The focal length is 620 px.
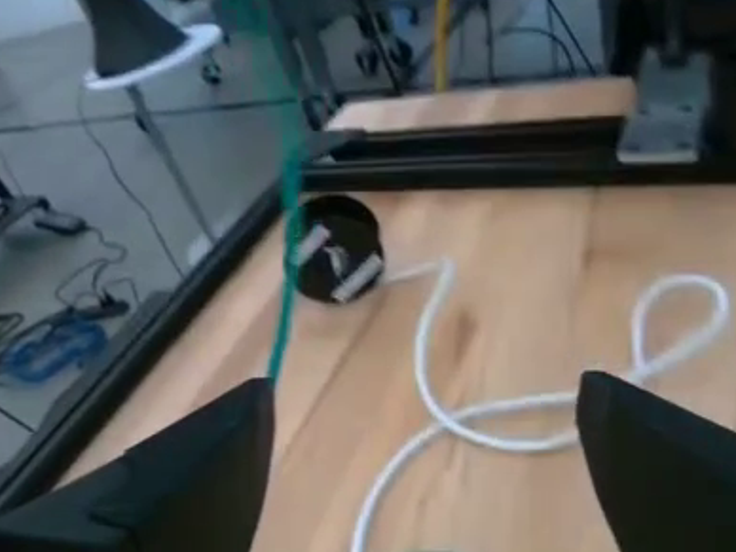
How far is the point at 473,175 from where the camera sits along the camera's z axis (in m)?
0.492

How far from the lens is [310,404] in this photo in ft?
1.186

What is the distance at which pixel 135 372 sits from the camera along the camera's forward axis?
1.388ft

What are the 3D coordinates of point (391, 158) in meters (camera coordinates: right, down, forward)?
(0.022, -0.106, 0.560)

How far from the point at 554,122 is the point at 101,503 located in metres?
0.497

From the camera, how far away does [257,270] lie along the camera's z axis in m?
0.493

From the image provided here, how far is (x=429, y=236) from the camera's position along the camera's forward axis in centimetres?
46.3

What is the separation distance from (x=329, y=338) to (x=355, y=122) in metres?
0.328

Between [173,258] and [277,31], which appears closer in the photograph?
[173,258]

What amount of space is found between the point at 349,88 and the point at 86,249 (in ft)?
4.218

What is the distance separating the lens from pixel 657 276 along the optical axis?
363 mm

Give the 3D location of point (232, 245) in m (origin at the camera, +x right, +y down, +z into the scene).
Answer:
(-0.111, -0.025, 0.507)

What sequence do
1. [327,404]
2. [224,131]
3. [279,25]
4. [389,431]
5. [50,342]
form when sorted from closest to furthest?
[389,431] < [327,404] < [50,342] < [279,25] < [224,131]

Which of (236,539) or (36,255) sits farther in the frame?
(36,255)

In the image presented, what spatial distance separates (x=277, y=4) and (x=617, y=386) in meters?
2.465

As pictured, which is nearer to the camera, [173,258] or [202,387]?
[202,387]

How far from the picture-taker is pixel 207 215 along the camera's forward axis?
223.4 centimetres

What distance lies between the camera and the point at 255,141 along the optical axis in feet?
8.709

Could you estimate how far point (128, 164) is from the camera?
9.589 feet

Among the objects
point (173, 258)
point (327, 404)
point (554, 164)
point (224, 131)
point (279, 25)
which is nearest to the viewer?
point (327, 404)

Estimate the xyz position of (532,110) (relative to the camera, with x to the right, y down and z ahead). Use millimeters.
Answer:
(151, -152, 568)

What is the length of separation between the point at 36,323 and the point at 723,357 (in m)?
2.131

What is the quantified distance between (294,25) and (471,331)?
2.262 metres
